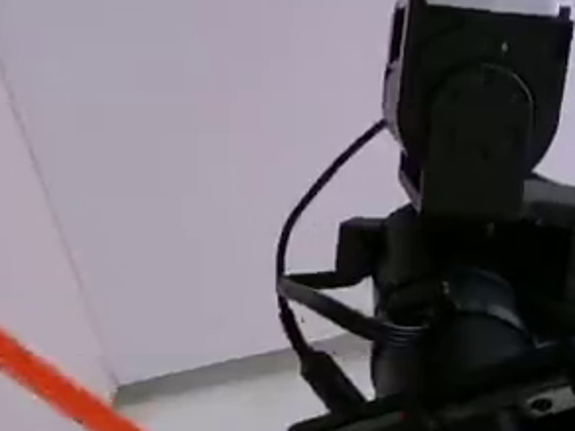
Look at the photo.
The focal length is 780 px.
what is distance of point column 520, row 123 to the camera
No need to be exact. 28 centimetres
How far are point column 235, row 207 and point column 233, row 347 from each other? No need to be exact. 18 centimetres
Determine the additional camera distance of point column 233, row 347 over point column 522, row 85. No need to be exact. 65 centimetres
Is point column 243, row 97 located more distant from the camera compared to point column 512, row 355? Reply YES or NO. YES
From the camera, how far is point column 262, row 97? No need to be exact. 82 centimetres
